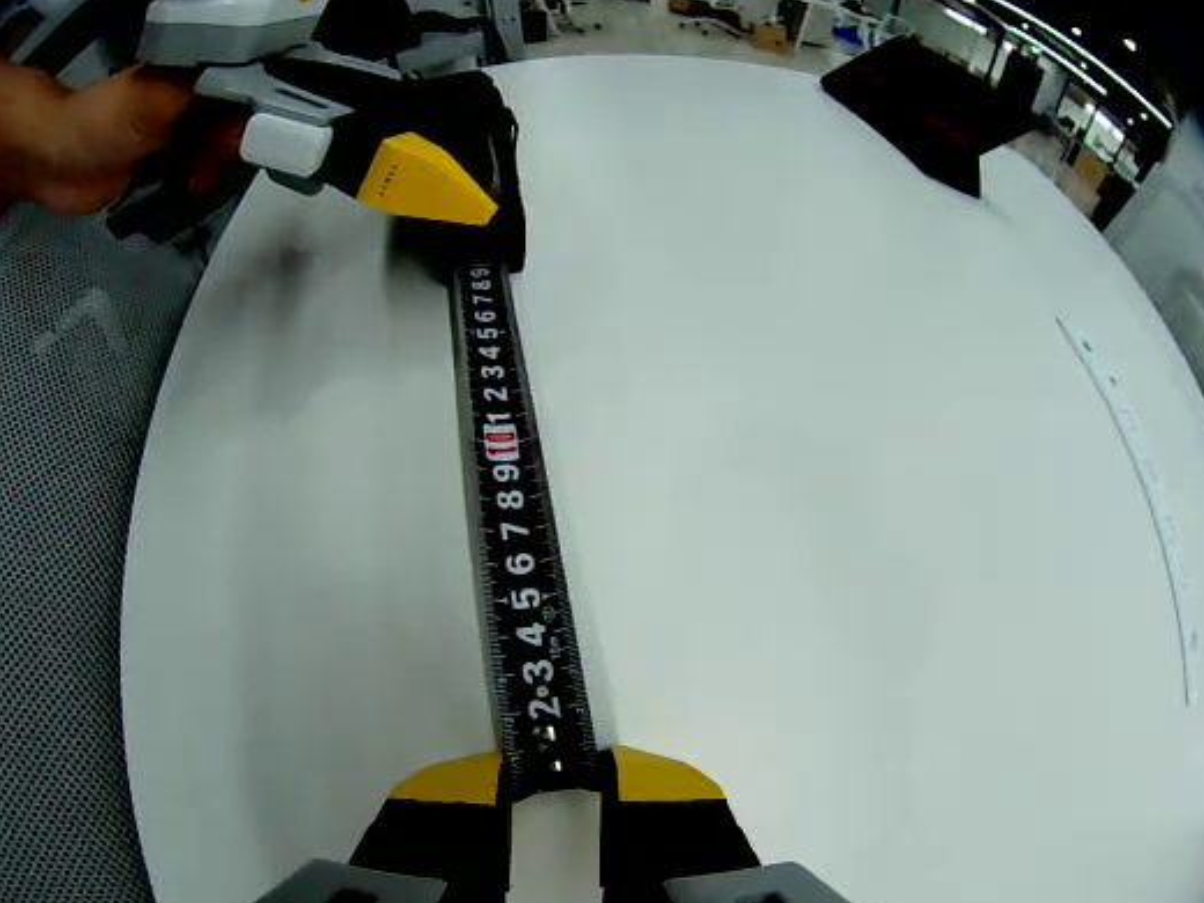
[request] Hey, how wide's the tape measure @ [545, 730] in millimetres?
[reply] 22 mm
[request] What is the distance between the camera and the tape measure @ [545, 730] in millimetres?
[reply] 108 mm
